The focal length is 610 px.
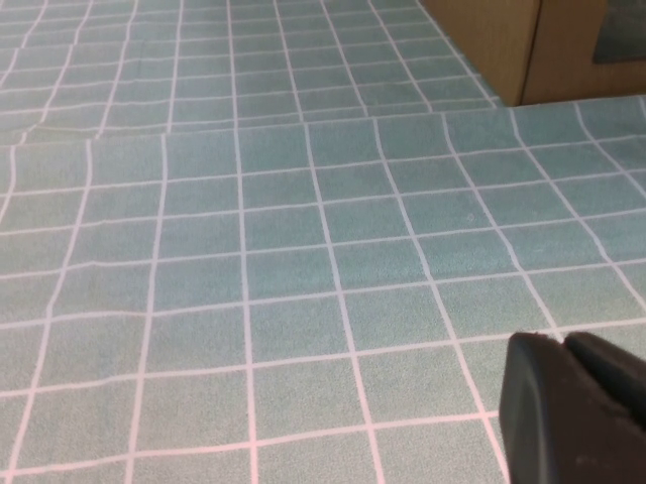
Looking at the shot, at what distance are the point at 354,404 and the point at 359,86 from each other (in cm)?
28.5

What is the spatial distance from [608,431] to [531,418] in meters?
0.015

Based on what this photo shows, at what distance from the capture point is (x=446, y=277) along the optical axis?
0.309 meters

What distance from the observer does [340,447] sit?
0.240 m

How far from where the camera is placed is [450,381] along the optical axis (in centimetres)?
26.1

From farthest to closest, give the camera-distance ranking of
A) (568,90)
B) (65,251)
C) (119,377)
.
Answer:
(568,90) > (65,251) > (119,377)

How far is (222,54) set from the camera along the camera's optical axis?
517 millimetres

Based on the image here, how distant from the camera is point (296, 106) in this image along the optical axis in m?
0.447

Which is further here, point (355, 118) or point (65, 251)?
point (355, 118)

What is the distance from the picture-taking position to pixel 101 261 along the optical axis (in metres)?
0.324

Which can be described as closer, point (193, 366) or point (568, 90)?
point (193, 366)

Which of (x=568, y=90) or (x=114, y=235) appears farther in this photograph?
(x=568, y=90)

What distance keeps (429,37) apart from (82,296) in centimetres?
37.1

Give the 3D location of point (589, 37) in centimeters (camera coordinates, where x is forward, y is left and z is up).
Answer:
(40.1, -17.1, 13.6)

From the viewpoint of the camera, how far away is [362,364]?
0.270 m

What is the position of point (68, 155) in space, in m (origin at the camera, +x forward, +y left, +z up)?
(0.401, 0.166, 0.060)

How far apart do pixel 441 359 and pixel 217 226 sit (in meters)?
0.146

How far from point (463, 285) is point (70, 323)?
190 mm

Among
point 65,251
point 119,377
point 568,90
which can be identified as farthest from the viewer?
point 568,90

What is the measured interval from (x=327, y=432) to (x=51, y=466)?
0.349 ft

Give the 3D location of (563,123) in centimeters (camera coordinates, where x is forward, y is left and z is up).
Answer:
(41.6, -16.0, 8.4)

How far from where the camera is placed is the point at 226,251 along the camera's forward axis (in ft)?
1.073

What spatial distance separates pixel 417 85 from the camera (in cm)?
46.6
